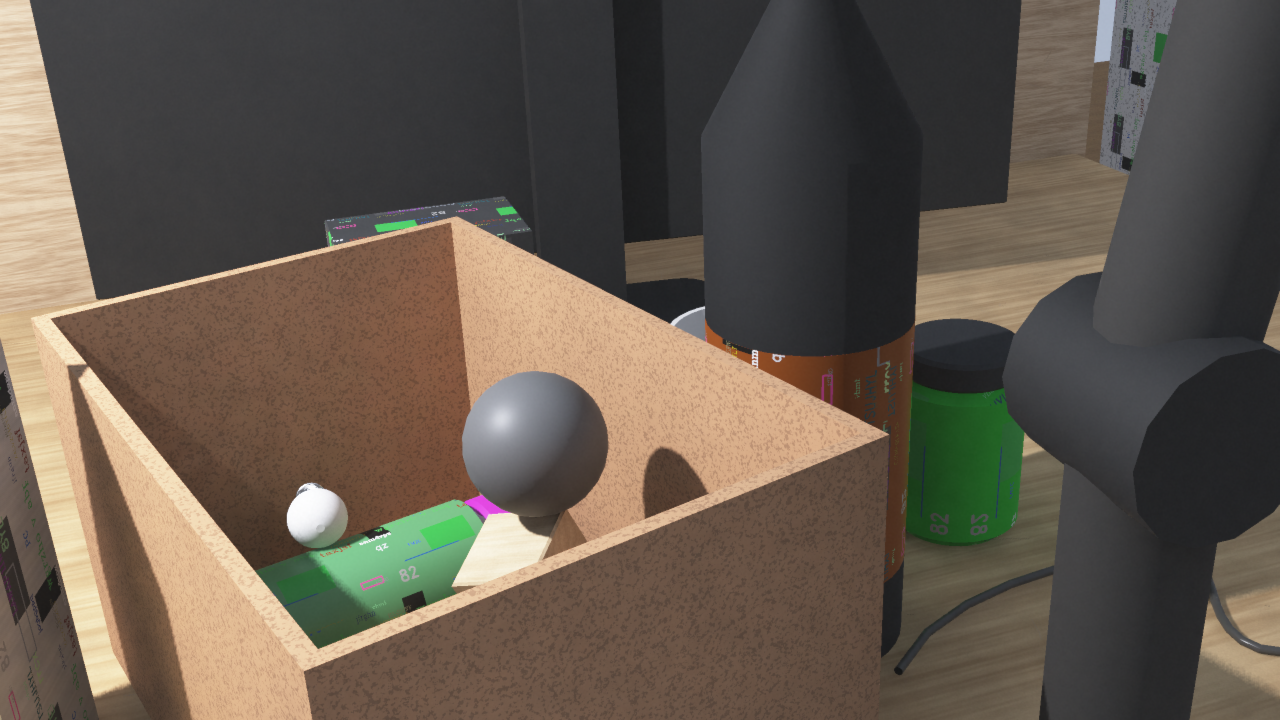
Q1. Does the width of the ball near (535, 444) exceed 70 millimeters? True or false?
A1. false

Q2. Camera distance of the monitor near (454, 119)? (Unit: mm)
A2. 851 millimeters

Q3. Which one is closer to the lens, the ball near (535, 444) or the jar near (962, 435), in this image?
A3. the ball

